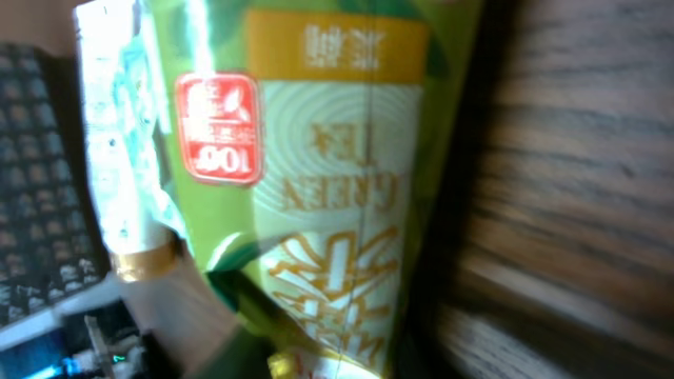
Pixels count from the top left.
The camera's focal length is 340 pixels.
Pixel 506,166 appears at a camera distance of 7.7cm.
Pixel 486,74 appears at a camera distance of 7.6cm.
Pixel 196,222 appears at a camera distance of 7.0cm.
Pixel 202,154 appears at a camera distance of 6.3cm.
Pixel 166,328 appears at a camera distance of 41.8cm.
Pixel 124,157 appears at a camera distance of 24.7cm.
